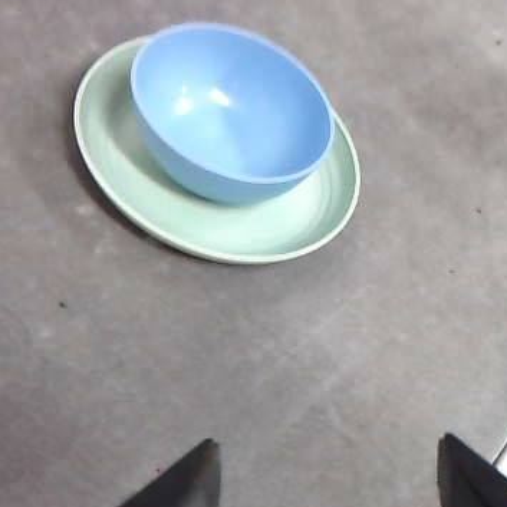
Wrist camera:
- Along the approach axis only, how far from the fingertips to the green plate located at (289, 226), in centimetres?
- ~35cm.
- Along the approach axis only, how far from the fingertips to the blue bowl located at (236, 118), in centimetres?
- ~40cm.
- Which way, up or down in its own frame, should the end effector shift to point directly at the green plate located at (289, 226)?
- Down.
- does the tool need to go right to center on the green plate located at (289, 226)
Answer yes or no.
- No.
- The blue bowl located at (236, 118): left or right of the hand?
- Left.
